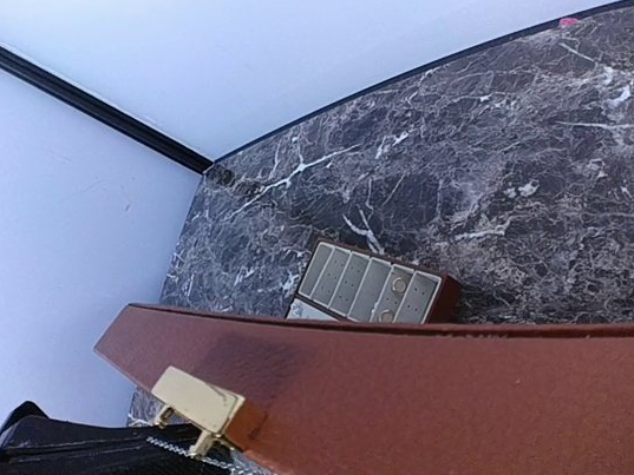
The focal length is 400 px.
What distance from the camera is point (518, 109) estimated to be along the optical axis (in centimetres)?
29.8

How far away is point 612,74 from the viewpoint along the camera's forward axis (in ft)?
0.78

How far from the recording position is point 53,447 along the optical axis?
0.10 m

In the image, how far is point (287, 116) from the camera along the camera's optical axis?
61.9cm

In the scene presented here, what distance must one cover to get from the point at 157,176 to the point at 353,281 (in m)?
0.60

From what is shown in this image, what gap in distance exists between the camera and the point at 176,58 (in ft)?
1.76

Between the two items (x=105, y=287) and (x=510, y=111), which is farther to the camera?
(x=105, y=287)

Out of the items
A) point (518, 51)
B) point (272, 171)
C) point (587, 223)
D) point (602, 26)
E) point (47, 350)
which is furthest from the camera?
point (47, 350)

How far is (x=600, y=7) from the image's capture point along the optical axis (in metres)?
0.28

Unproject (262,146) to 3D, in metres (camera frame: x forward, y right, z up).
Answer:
(0.632, -0.087, 0.145)

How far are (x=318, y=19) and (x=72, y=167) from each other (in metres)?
0.55

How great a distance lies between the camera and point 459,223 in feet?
1.00

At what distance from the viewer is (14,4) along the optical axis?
44.8cm

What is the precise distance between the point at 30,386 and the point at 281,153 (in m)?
0.61

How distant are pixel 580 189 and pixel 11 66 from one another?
2.902 feet

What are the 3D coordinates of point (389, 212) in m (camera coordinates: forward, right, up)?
(0.367, 0.066, 0.023)

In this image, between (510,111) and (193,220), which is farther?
(193,220)

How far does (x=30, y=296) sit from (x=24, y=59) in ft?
1.48

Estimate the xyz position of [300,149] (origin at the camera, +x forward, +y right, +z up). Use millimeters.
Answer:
(536, -22, 119)

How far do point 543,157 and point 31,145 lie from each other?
800 mm

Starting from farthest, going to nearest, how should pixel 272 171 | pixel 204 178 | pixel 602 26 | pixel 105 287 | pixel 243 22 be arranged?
pixel 204 178, pixel 105 287, pixel 272 171, pixel 243 22, pixel 602 26

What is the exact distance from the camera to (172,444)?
0.10 meters

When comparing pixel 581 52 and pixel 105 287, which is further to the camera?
pixel 105 287
